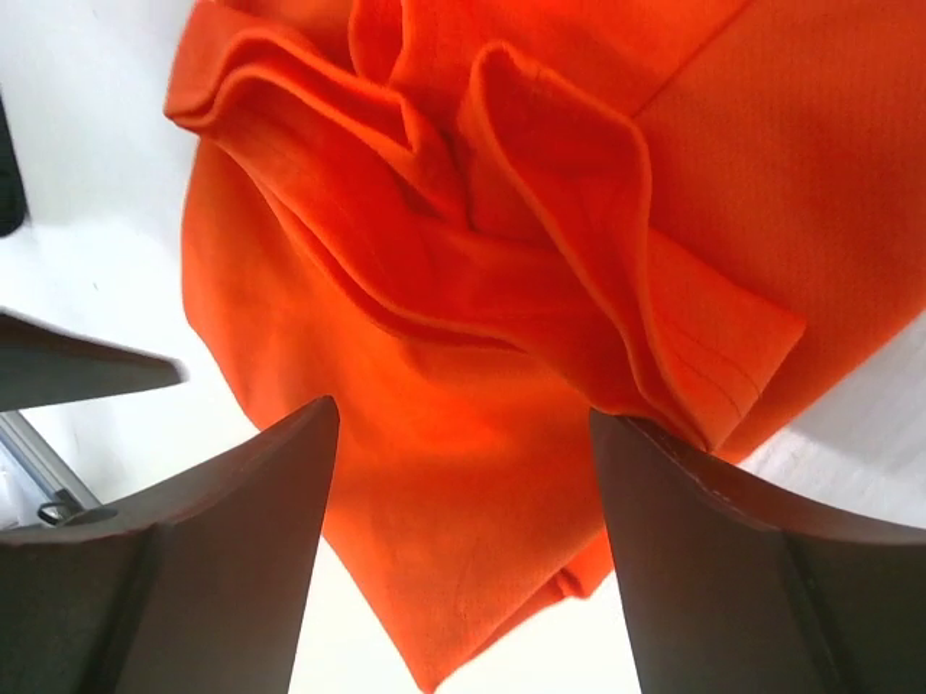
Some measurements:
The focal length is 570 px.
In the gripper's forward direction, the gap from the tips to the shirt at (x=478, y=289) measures 3.0 centimeters.
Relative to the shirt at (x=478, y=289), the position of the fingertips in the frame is lower.
